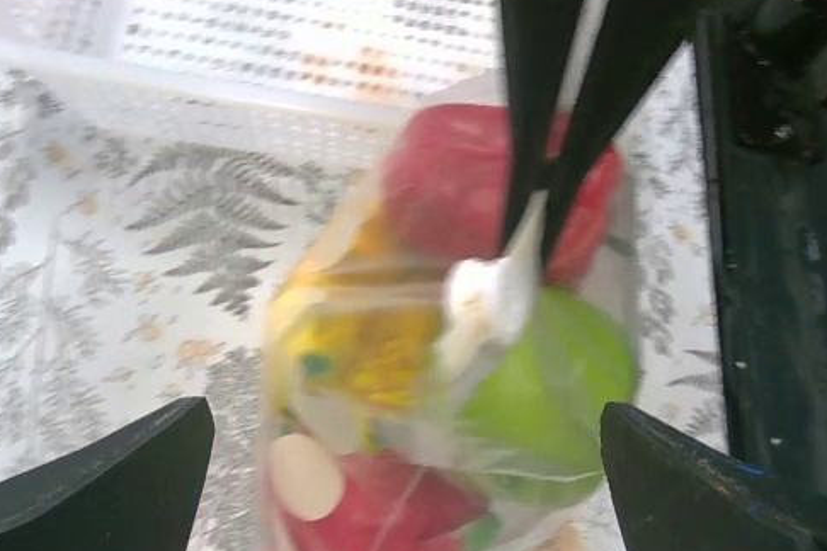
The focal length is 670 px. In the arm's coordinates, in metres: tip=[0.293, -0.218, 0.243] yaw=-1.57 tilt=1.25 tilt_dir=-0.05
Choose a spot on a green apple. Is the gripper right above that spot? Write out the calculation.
Green apple: pixel (535, 408)
Spot straight below the gripper: (378, 460)
Error right in the image ≈ 0.045 m
Error up in the image ≈ 0.014 m
Image right, in the arm's axes = (cos(yaw), sin(yaw)) = (cos(-1.57), sin(-1.57)) = (0.001, -1.000)
Image up, in the arm's axes = (-sin(yaw), cos(yaw)) = (1.000, 0.001)
Move = error right × image right + error up × image up = 0.045 × (0.001, -1.000) + 0.014 × (1.000, 0.001) = (0.014, -0.045) m
Goal = tip + move = (0.293, -0.218) + (0.014, -0.045) = (0.307, -0.263) m
Distance to move = √(0.014² + (-0.045)²) = 0.047 m
Lined up (within 0.02 m)? 0.047 ≥ 0.02, so no
